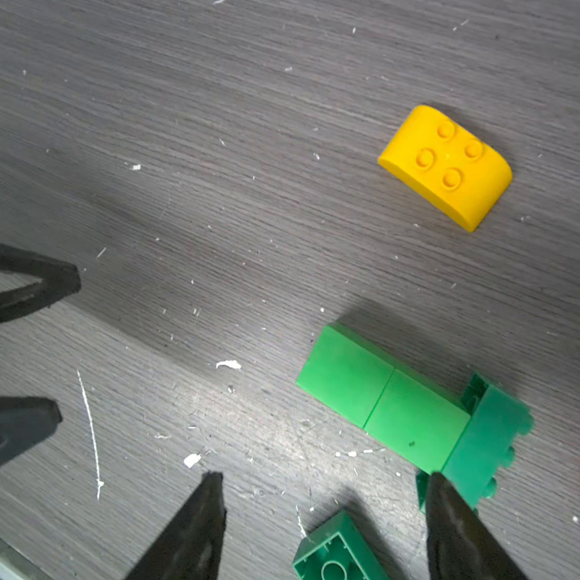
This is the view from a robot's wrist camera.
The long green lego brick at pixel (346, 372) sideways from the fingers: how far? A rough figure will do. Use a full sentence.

Measured left/right from the fingertips, the long green lego brick at pixel (346, 372) sits 5 millimetres to the right.

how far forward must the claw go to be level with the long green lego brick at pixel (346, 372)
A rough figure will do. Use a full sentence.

Along the tool axis, the long green lego brick at pixel (346, 372) sits beyond the tool tip by 68 millimetres.

